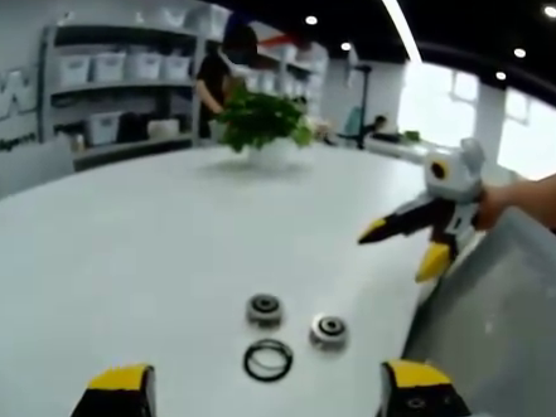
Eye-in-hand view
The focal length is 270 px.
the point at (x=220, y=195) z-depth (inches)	26.5
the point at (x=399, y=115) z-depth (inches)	175.9
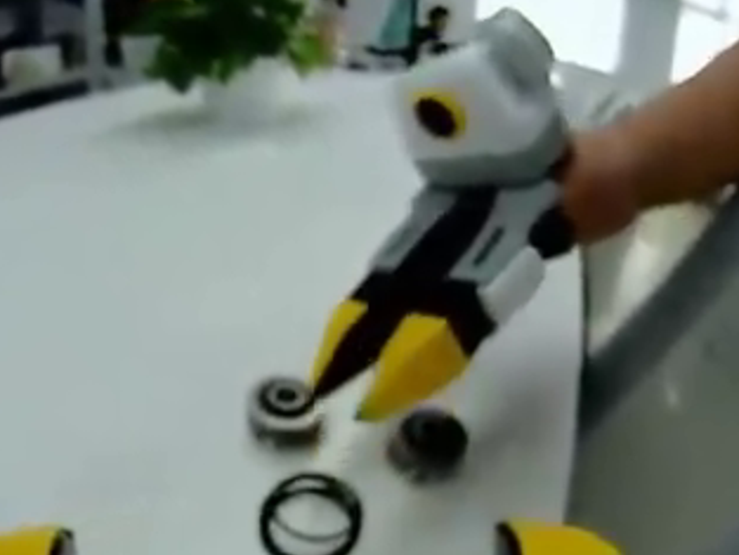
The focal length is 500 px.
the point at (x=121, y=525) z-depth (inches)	7.5
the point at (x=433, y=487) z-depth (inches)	9.5
